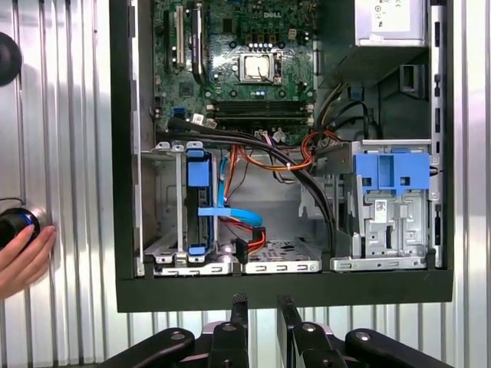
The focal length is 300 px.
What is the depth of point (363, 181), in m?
0.321
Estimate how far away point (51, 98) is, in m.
0.470
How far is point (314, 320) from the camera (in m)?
0.495
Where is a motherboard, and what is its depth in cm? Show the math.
Location: (234, 60)
Edges: (154, 67), (314, 67)
Apparent size = 314 − 154 = 160 px
Actual size ≈ 24.4 cm
Distance = focal length × actual size ÷ apparent size = 300 × 24.4 ÷ 160 = 45.8 cm
